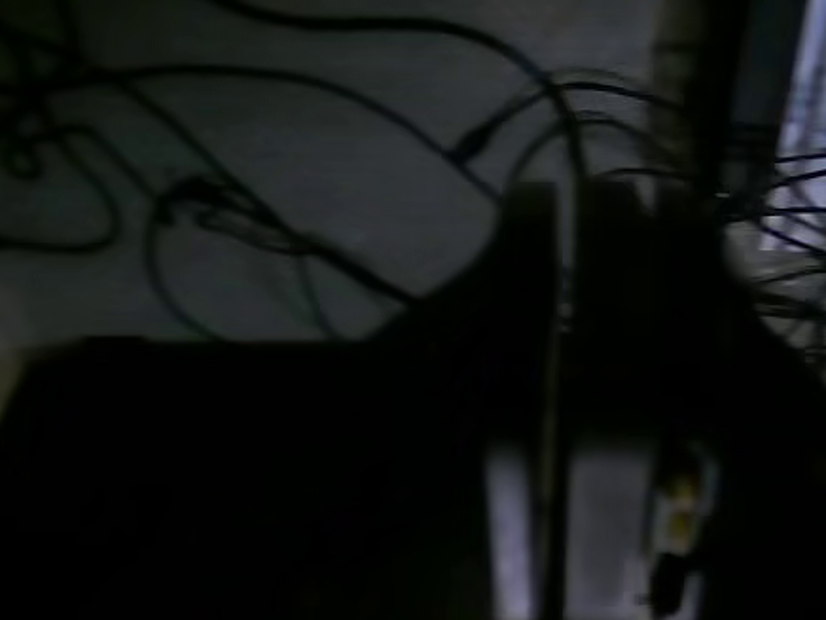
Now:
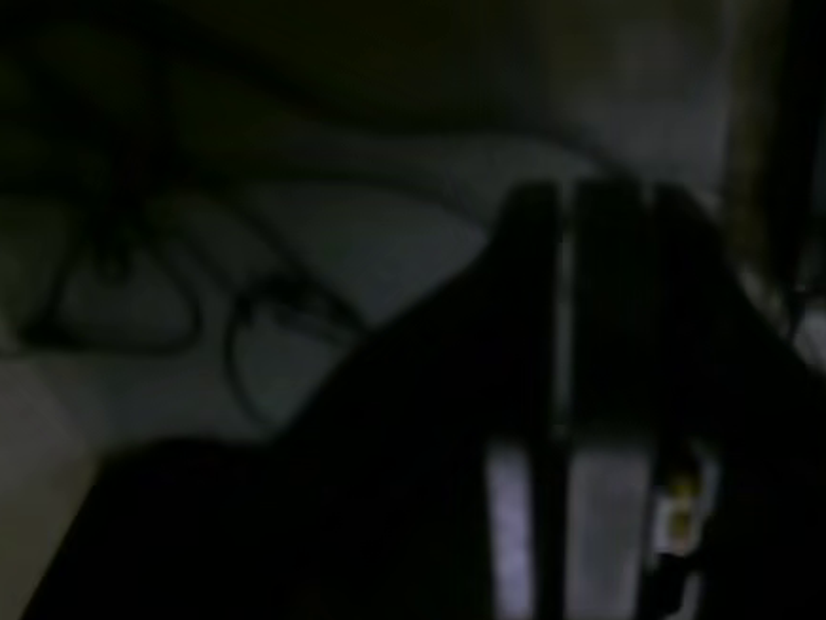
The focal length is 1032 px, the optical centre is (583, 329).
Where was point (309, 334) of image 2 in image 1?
[232, 235]
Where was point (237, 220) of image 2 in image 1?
[150, 118]
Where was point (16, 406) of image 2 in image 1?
out of view
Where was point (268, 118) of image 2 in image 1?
[176, 12]
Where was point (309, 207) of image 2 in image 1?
[224, 105]
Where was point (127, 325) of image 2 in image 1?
[42, 223]
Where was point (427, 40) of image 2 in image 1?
out of view
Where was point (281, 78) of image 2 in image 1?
out of view
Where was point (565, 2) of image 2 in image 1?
out of view
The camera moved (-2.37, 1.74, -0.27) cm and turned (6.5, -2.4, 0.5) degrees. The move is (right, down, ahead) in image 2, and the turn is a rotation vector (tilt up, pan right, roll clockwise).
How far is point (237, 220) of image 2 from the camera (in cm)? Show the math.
In image 1: (150, 118)
Lens distortion: small
With the camera's turn undone = (150, 118) rotated by (-6.5, 2.4, -0.5) degrees = (205, 244)
Disparity in x = 205 - 237 = -32 px
Pixels from centre = 205 - 583 = -378 px
Depth = (focal length * move right - pixels from centre * move ahead) / disparity = (1032 * (-2.37) - (-378) * (-0.27)) / (-32) = (-2445.84 - 102.06) / (-32) = -2547.9 / (-32) = 79.6 cm
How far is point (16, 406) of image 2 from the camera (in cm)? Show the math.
In image 1: out of view, so can't triangulate
Depth by eye ~ 93.5 cm
